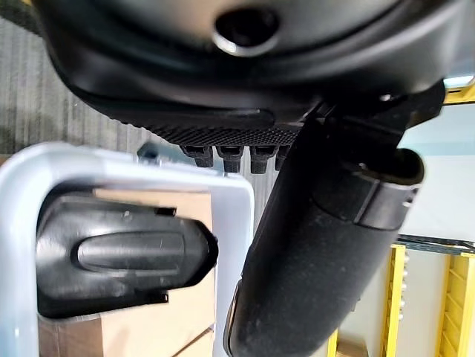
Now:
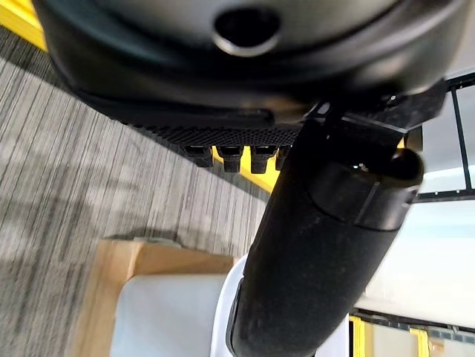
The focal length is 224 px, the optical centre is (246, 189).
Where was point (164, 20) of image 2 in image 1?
on the gripper
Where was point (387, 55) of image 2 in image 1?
on the gripper
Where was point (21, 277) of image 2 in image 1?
out of view
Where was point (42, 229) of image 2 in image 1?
out of view
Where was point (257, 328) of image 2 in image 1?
on the gripper
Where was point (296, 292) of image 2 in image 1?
on the gripper
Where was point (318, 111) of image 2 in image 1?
on the gripper
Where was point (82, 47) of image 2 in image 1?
on the gripper
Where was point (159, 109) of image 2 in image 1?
on the gripper
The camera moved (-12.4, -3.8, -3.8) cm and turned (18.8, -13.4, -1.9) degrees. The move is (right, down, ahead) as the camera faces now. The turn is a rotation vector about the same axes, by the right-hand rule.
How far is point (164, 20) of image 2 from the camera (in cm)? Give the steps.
In image 1: it moves with the camera, so can't triangulate
Depth by eye ≈ 4.5 cm
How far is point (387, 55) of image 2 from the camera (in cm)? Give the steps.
In image 1: it moves with the camera, so can't triangulate
Depth by eye ≈ 4.6 cm
